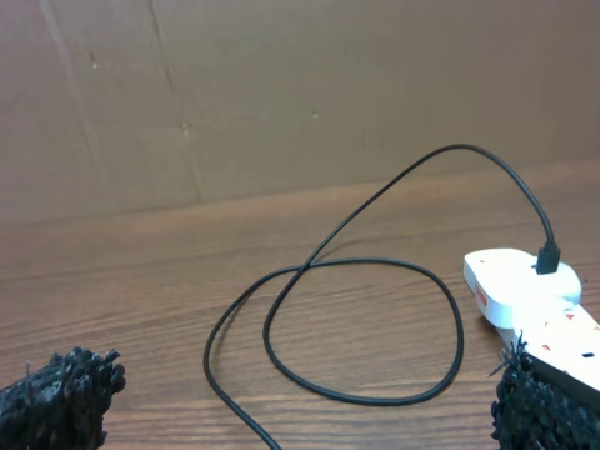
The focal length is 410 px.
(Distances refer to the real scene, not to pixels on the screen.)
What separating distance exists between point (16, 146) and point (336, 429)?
62.4cm

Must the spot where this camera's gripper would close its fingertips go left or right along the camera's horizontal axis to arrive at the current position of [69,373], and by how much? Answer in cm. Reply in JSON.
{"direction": "left", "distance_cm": 4.7}

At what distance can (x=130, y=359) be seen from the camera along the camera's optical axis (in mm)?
366

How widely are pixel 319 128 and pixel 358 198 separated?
11.8 cm

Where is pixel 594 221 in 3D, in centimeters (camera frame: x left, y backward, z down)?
(-33.3, -44.7, -0.4)

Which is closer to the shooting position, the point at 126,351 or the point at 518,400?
the point at 518,400

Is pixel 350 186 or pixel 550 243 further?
pixel 350 186

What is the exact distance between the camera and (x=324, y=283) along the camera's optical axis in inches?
16.65

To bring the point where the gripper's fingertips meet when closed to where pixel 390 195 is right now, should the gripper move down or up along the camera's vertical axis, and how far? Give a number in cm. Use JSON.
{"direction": "up", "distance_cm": 7.7}

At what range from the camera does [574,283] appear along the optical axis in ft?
0.944

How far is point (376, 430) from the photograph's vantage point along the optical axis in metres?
0.272

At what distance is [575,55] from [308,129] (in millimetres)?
382

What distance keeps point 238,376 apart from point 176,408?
0.051m

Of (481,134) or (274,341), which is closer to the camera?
(274,341)

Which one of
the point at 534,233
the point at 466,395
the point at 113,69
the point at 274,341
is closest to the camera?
the point at 466,395

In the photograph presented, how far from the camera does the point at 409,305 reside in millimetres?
375

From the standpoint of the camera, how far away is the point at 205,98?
22.85 inches

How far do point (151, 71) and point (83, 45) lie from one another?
9.4 centimetres

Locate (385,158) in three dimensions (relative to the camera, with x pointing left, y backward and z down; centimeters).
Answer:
(-13.1, -61.7, -10.2)

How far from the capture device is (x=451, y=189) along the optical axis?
57.1cm

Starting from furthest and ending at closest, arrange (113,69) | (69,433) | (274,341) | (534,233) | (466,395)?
1. (113,69)
2. (534,233)
3. (274,341)
4. (466,395)
5. (69,433)

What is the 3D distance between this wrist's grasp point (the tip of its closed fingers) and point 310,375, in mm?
241

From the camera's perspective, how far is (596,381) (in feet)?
0.817

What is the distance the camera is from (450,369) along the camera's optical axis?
302mm

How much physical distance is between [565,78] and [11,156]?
825 millimetres

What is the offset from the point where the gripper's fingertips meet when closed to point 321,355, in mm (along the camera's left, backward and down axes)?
(-16, -242, 74)

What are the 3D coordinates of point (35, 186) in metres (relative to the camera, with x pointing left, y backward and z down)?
(0.420, -0.648, -0.061)
